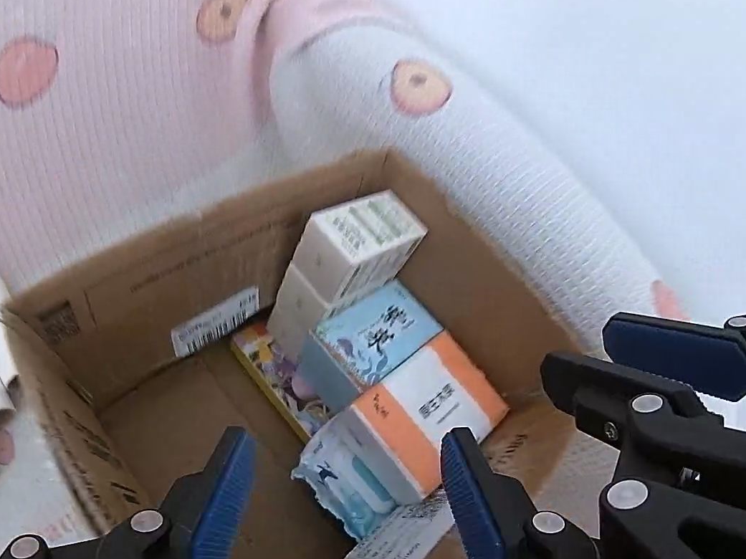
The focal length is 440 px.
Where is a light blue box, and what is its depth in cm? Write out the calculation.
Pixel: (357, 347)
Opposite edges: (309, 384), (415, 299)
Size in pixels = sqrt((415 - 309)^2 + (384 - 299)^2) = 136 px
Real size ≈ 11.5 cm
Depth = focal length * real size / size in pixels = 440 * 11.5 / 136 = 37.2 cm
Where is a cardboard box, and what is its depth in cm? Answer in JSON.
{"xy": [134, 431], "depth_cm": 33.0}
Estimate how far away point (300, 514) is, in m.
0.342
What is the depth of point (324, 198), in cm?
33.2
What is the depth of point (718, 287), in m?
0.309
